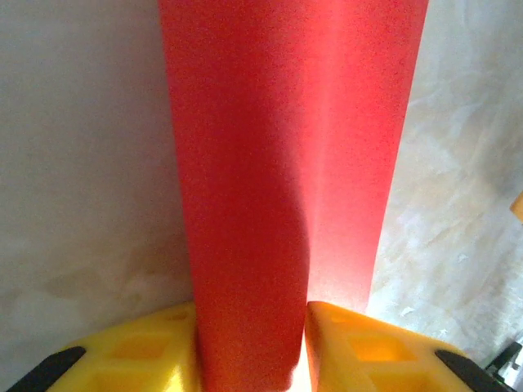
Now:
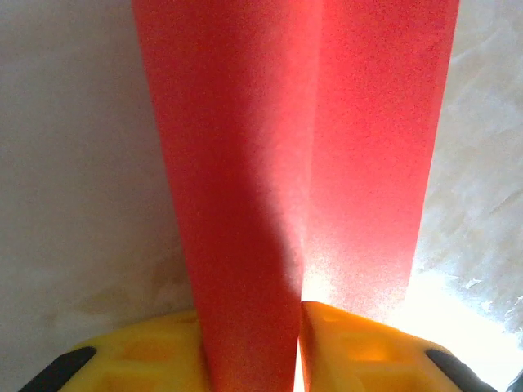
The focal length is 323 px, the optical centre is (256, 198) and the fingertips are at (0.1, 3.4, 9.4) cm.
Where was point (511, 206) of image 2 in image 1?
[441, 241]
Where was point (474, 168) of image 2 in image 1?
[416, 202]
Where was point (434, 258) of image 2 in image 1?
[378, 282]
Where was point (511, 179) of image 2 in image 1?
[443, 217]
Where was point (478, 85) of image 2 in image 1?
[424, 130]
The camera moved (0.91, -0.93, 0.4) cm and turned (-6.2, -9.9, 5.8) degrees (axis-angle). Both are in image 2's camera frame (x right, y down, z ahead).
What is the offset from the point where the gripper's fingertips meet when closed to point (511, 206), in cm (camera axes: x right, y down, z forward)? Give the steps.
Match in image 1: (441, 241)
Lens distortion: small
Corrected for the turn = (441, 241) rotated by (6.2, 9.9, -5.8) degrees = (525, 185)
Shift in y = 185 - 206 = -21 px
Pixels from centre = 185 - 198 = -13 px
Depth = (focal length × move down - pixels from centre × move ahead) / shift = (323 × (-0.93) - (-13) × 0.4) / (-21) = (-300.39 - (-5.2)) / (-21) = -295.19 / (-21) = 14.1 cm
Right of the camera ≈ 11.3 cm
Down from the camera ≈ 0.3 cm
From the fingertips = (right, down, depth) - fingertips = (11.3, 0.3, 14.1) - (0.1, 3.4, 9.4) = (11.2, -3.1, 4.7) cm
Would closing now pinch that exact spot? no
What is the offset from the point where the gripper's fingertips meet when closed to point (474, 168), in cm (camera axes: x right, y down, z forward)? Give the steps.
Match in image 1: (416, 202)
Lens distortion: small
Corrected for the turn = (416, 202) rotated by (6.2, 9.9, -5.8) degrees = (492, 144)
Shift in y = 144 - 168 = -24 px
Pixels from centre = 144 - 198 = -54 px
Depth = (focal length × move down - pixels from centre × move ahead) / shift = (323 × (-0.93) - (-54) × 0.4) / (-24) = (-300.39 - (-21.6)) / (-24) = -278.79 / (-24) = 11.6 cm
Right of the camera ≈ 8.0 cm
Down from the camera ≈ -1.1 cm
From the fingertips = (right, down, depth) - fingertips = (8.0, -1.1, 11.6) - (0.1, 3.4, 9.4) = (7.9, -4.5, 2.2) cm
Would closing now pinch that exact spot? no
